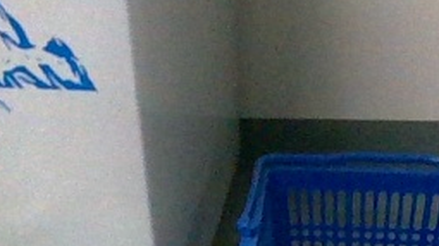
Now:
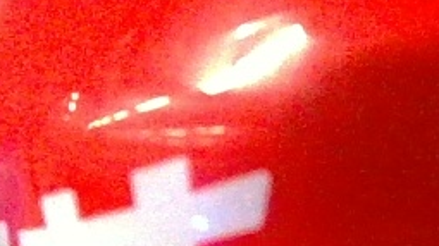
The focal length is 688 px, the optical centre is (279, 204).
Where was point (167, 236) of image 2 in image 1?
out of view
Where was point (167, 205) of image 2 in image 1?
out of view
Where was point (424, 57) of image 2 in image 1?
out of view
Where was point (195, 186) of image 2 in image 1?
out of view
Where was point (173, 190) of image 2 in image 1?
out of view
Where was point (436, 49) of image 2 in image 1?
out of view
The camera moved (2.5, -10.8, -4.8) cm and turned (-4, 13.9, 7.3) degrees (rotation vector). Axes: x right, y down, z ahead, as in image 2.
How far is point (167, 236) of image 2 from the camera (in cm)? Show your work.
Same point in image 1: out of view, so can't triangulate
Depth ≈ 6.5 cm
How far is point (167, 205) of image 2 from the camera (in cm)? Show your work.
Same point in image 1: out of view, so can't triangulate
Depth ≈ 6.5 cm
